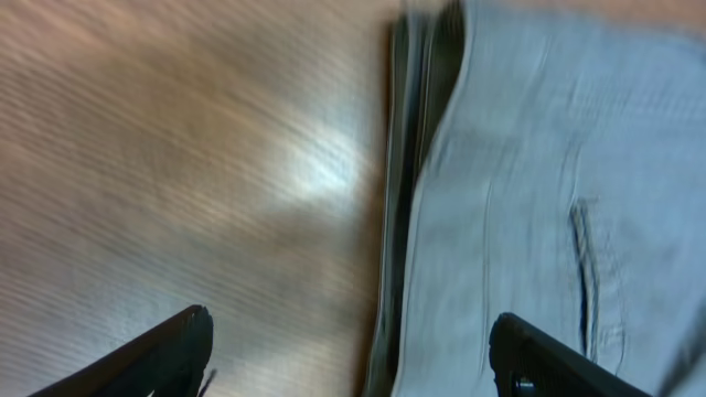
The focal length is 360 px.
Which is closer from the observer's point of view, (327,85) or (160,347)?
(160,347)

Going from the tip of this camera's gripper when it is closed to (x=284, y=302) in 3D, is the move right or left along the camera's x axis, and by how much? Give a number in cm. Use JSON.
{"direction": "left", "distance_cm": 3.3}

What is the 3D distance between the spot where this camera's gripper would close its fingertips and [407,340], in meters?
0.113

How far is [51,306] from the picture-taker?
15.1 cm

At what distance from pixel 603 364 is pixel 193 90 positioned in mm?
292

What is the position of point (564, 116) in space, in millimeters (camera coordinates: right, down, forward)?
(119, -47, 201)

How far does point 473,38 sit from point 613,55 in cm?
9.2

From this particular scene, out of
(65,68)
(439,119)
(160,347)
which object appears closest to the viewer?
(160,347)

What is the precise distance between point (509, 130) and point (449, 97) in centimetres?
4.0

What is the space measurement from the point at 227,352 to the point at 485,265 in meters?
0.143

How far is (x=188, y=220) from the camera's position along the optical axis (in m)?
0.160

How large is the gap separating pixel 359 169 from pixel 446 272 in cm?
7.5

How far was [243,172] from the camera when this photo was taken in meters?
0.163

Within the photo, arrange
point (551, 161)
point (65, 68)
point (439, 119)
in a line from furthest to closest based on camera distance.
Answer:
point (551, 161)
point (439, 119)
point (65, 68)

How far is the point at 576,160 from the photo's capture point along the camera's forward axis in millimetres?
207

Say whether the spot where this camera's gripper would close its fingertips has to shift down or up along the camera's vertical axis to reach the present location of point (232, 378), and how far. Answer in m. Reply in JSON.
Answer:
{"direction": "down", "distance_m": 0.054}

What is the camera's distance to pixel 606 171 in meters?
0.214

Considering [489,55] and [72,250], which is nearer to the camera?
[72,250]

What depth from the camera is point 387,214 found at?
0.182 m

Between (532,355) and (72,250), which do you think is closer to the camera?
(532,355)

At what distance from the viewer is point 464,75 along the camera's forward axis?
18.3cm

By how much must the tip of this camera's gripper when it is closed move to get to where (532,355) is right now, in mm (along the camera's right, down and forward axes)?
(38, -1, -21)

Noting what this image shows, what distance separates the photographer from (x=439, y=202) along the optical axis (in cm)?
18.9

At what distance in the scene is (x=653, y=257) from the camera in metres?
0.233

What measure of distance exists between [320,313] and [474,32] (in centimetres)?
16.3

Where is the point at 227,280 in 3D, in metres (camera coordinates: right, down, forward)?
(-0.059, 0.038, 0.167)

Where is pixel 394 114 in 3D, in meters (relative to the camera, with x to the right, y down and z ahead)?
(0.020, -0.042, 0.176)
